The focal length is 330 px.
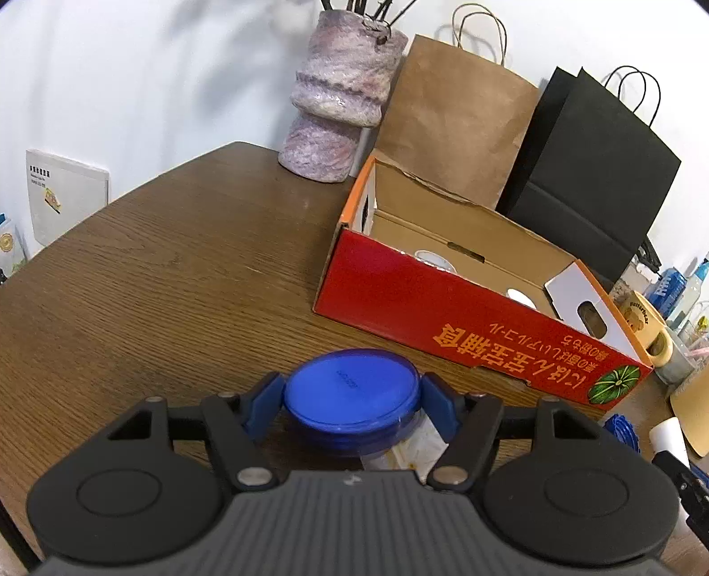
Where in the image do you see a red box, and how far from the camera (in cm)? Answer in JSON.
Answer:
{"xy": [445, 311], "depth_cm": 21.5}

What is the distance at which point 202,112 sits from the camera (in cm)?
51.0

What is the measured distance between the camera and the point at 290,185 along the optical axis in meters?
0.41

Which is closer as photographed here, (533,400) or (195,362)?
(195,362)

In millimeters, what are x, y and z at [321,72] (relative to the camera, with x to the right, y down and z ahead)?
(-40, -268, 352)

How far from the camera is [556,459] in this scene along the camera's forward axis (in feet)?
0.19

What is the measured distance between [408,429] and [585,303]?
0.36 m

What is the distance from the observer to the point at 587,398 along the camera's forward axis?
251 mm

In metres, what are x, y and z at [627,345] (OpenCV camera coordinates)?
(0.294, 0.060, 0.266)

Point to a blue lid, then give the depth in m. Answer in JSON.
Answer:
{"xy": [351, 394], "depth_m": 0.138}

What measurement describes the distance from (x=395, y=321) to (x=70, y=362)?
0.21m

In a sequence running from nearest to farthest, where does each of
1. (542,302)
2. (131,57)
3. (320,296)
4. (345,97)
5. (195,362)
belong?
(195,362) < (320,296) < (345,97) < (542,302) < (131,57)

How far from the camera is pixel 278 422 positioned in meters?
0.16

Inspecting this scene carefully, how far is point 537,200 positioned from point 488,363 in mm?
298

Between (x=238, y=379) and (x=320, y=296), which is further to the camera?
(x=320, y=296)

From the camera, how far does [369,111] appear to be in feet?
1.29

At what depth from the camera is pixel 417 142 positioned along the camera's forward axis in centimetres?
44.7

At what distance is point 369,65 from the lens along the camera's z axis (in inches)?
13.69

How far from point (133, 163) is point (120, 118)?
0.11 m
